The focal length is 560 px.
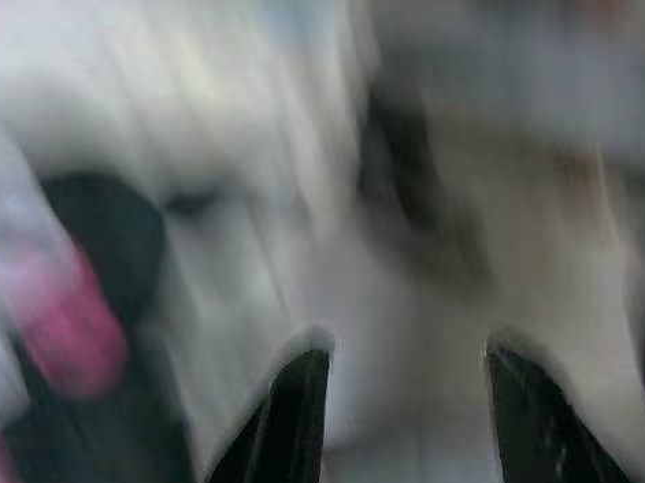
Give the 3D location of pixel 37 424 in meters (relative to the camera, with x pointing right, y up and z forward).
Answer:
(-0.098, -0.064, 0.197)

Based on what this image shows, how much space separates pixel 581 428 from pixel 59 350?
7.37 inches

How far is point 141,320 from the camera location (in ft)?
0.738

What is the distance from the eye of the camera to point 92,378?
0.209 m

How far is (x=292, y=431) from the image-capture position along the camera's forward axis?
82 mm

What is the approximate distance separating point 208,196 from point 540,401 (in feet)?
0.653

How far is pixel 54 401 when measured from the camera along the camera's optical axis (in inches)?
7.95

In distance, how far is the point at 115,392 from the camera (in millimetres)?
211

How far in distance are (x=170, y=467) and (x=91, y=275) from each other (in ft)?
0.261

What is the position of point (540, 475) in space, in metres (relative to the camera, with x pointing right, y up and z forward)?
(0.032, -0.034, 0.078)

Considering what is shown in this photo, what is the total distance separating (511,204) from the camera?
0.838m

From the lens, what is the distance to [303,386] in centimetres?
9.2

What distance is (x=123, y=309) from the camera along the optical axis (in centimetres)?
22.3

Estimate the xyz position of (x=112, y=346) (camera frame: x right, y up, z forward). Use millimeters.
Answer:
(-80, -40, 217)

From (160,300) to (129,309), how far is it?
0.042ft

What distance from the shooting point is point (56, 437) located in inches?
7.78

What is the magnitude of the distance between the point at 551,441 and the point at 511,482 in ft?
0.061
